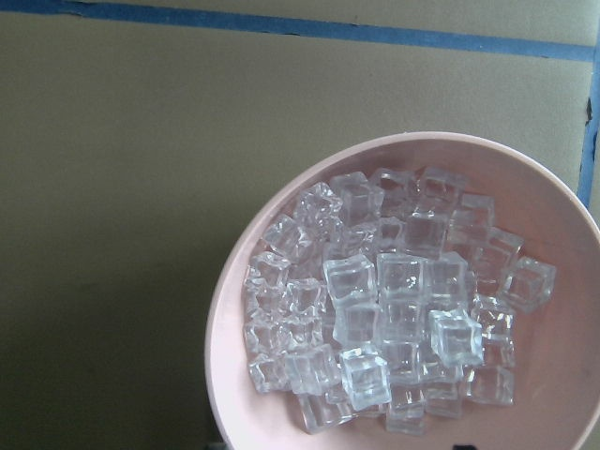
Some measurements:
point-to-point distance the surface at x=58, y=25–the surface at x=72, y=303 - 17.4 cm
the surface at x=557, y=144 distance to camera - 30.4 cm
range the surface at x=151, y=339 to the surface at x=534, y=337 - 24.3 cm
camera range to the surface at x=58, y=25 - 26.1 cm
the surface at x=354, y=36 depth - 28.0 cm
